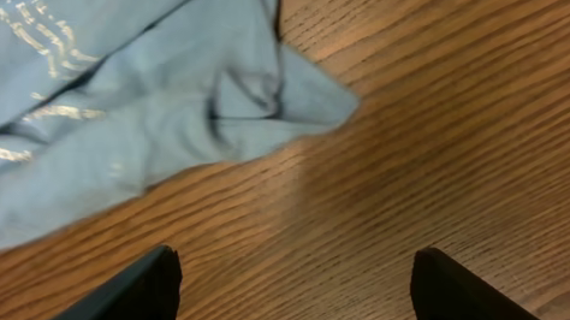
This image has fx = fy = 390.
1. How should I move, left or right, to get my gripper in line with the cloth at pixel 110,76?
left
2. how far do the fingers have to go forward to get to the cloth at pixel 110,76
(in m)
0.137
